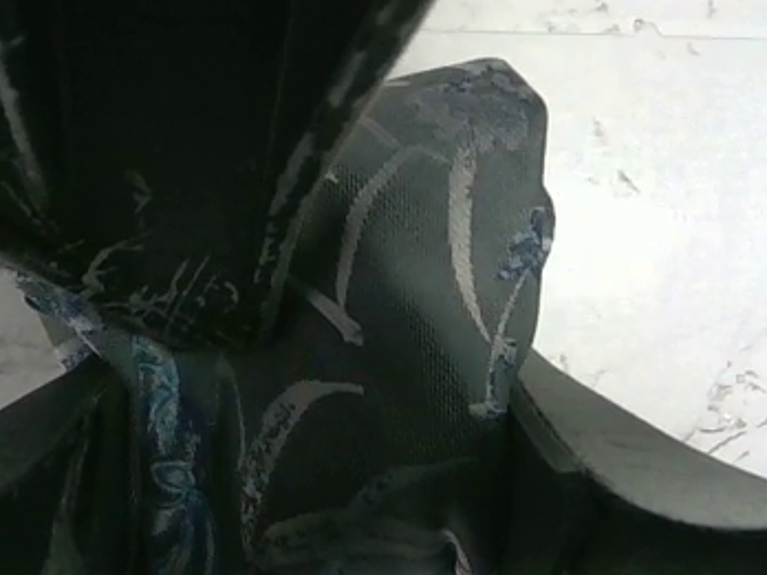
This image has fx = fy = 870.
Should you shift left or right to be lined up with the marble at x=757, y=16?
right
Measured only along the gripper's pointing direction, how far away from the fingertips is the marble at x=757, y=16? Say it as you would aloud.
forty-three millimetres
